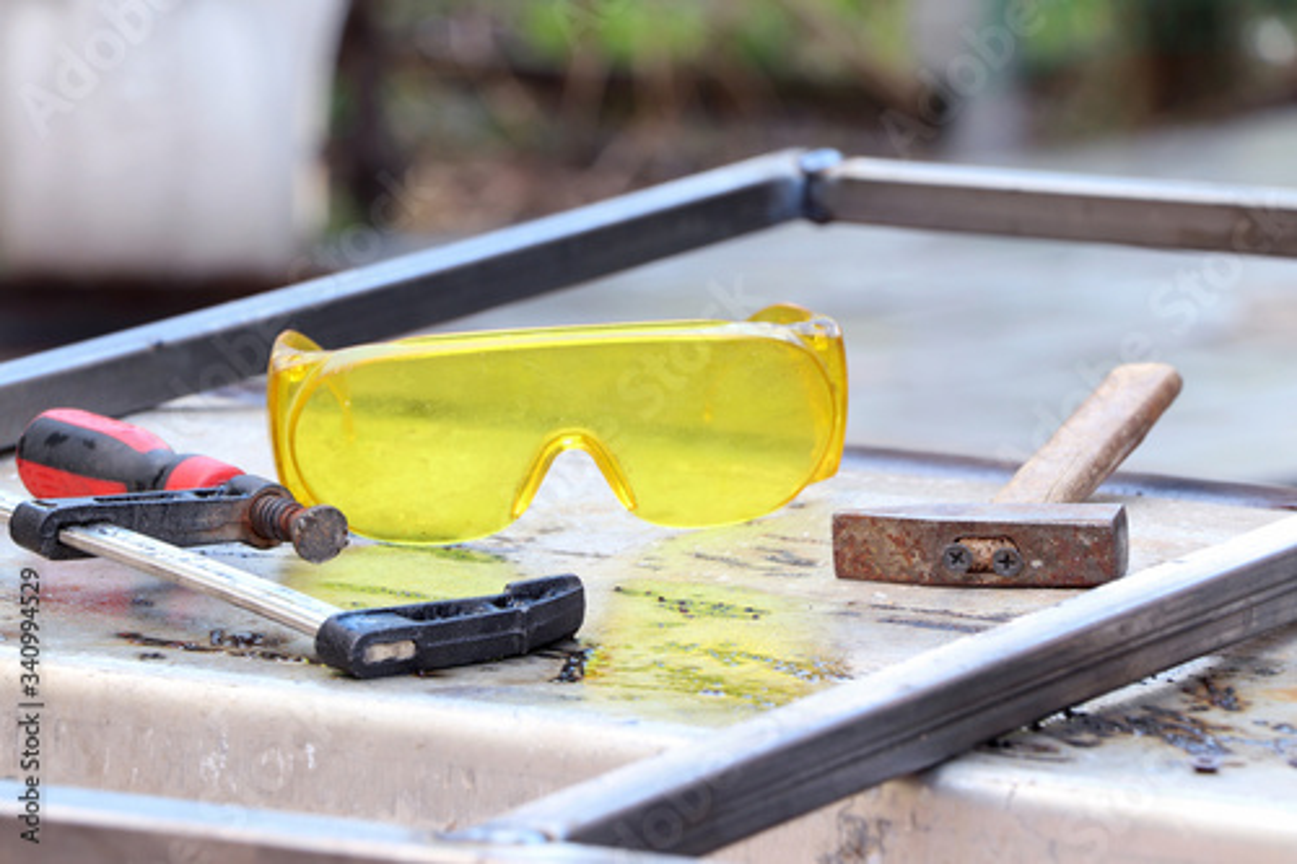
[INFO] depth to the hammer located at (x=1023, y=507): 87.7 cm.
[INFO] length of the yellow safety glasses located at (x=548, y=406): 16.0 cm.
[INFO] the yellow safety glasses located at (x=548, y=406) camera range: 91.1 cm.
